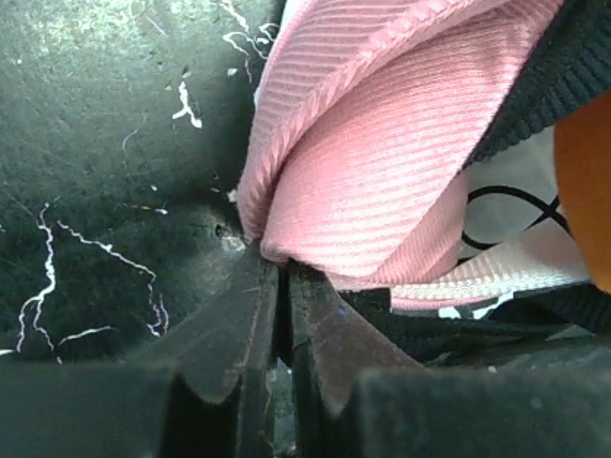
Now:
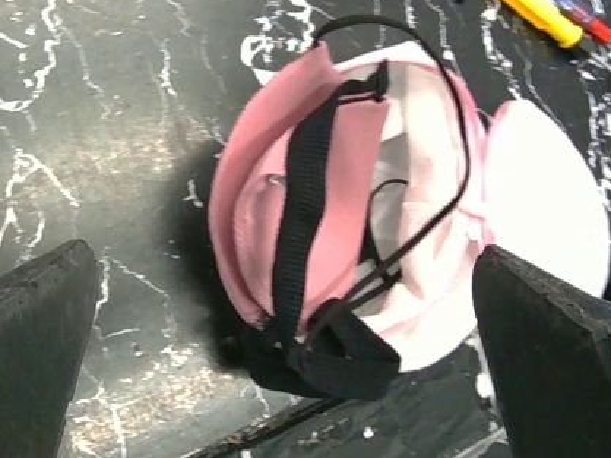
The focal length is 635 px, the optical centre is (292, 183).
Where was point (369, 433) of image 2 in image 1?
hidden
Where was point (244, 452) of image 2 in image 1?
out of view
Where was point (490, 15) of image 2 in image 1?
out of view
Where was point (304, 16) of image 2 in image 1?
out of view
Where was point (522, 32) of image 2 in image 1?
out of view
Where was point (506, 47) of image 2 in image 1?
out of view
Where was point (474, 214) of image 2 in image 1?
out of view
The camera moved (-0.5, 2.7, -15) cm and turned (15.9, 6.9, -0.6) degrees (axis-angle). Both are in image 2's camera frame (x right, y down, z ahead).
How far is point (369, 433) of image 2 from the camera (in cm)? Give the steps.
Same point in image 1: hidden, so can't triangulate
Depth by eye ≈ 37.7 cm
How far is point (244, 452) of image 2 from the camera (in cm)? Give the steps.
Same point in image 1: out of view, so can't triangulate
Depth by eye ≈ 34.6 cm
